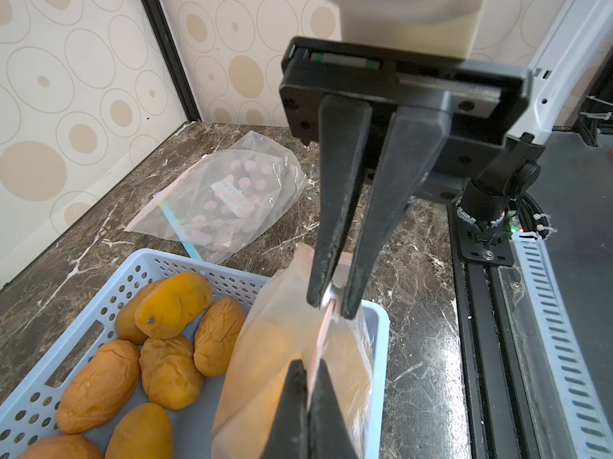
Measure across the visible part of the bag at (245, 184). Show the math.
Actual size ≈ 27.7 cm
Edge pixels: (177, 240), (288, 149)
Apparent size = √((288 - 177)² + (240 - 149)²) = 144 px
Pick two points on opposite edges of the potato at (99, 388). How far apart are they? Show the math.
Actual size ≈ 5.8 cm
Edge pixels: (78, 372), (122, 407)
Apparent size = √((122 - 78)² + (407 - 372)²) = 56 px
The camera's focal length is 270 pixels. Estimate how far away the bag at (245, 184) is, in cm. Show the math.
Depth = focal length × actual size / apparent size = 270 × 27.7 / 144 = 51.9 cm
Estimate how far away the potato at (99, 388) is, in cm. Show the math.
Depth = focal length × actual size / apparent size = 270 × 5.8 / 56 = 28.0 cm
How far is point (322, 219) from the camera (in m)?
0.110
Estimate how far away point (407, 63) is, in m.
0.108
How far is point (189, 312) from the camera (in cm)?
30.1
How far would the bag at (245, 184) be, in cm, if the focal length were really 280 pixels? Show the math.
Depth = focal length × actual size / apparent size = 280 × 27.7 / 144 = 53.9 cm
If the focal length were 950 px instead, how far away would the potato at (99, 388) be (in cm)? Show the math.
Depth = focal length × actual size / apparent size = 950 × 5.8 / 56 = 98.4 cm
